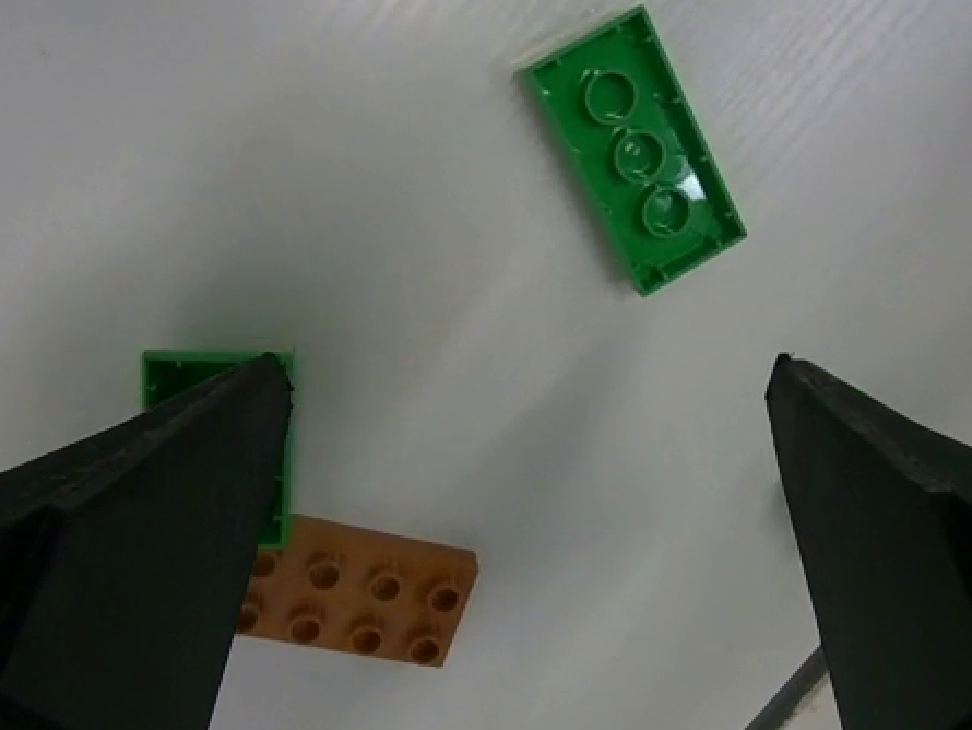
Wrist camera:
Is the orange-brown lego seen at (359,591) less than 50 mm from the gripper's fingertips? Return a boolean. False
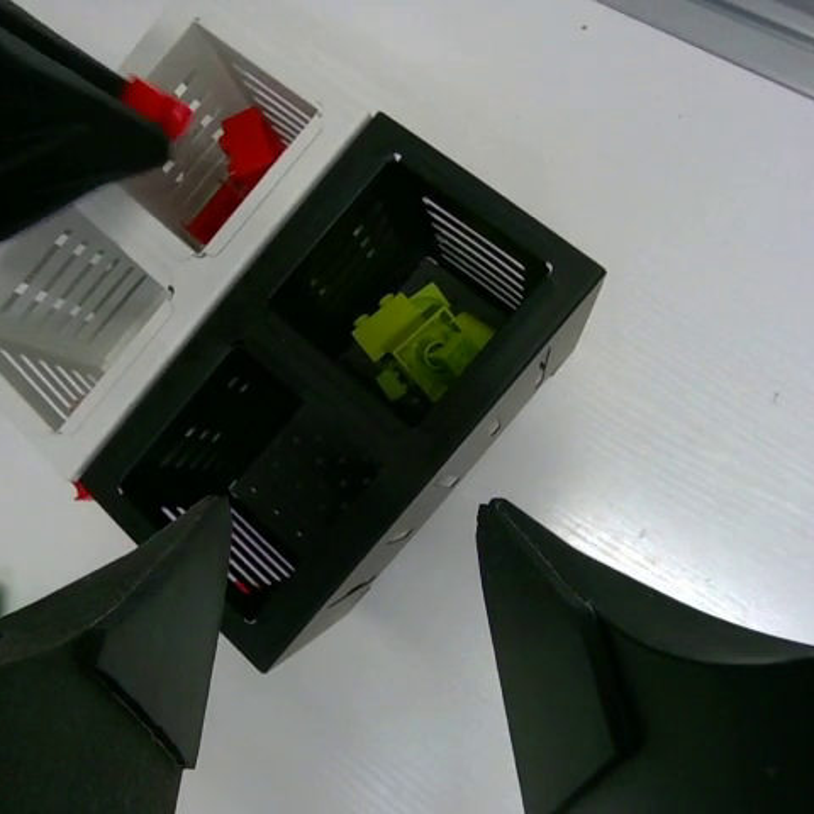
Is the white container seen at (78,309) less than 200 mm from the gripper's fingertips? Return a boolean. False
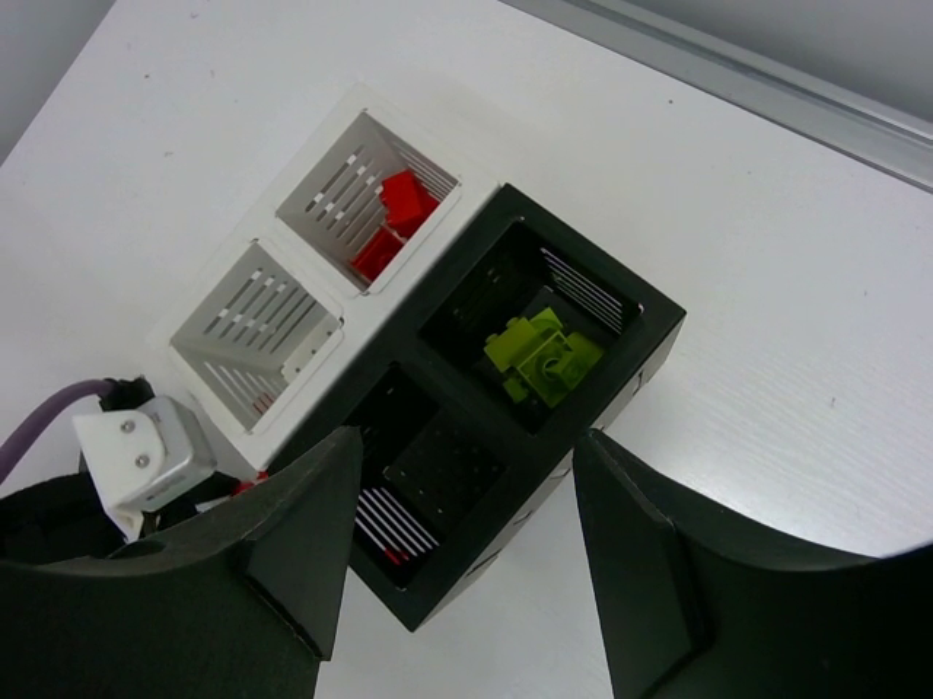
Is the black container seen at (461,459) less than 100 mm from the gripper's fingertips? Return a boolean. False
